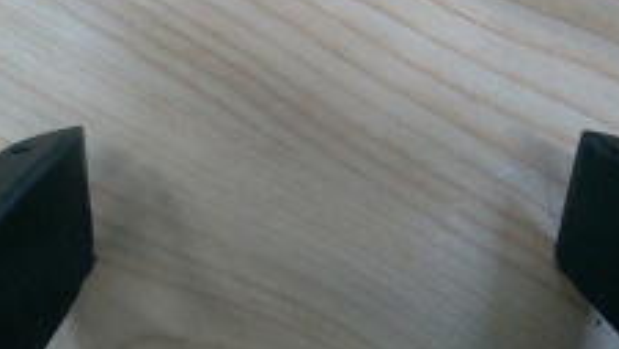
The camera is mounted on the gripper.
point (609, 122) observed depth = 11.6cm
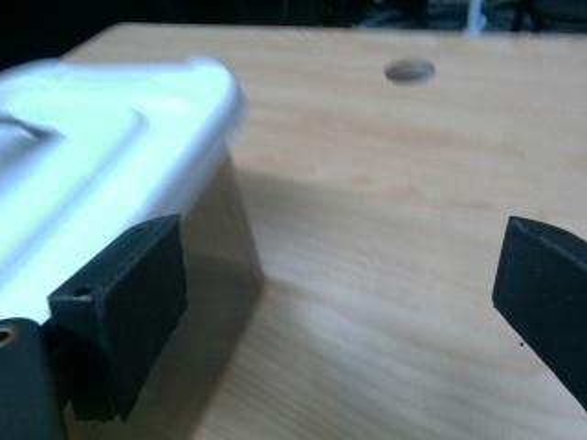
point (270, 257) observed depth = 26.8cm
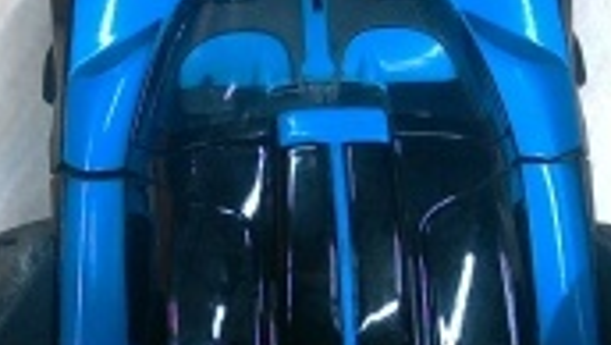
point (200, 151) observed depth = 8.0cm
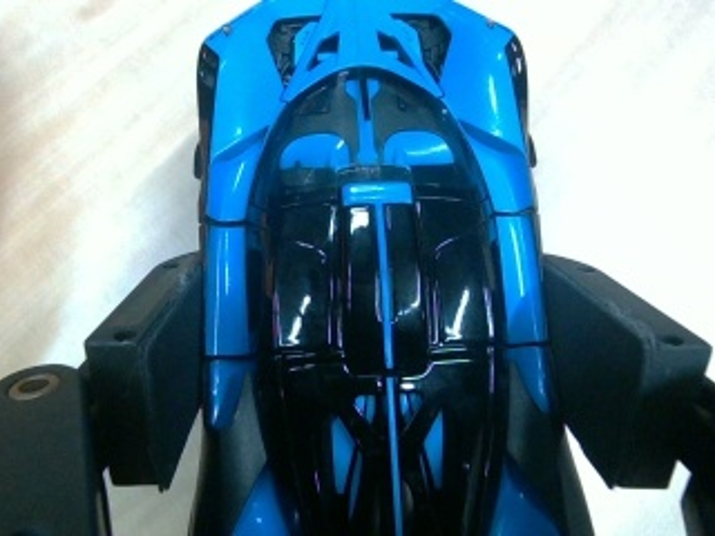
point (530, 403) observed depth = 8.1cm
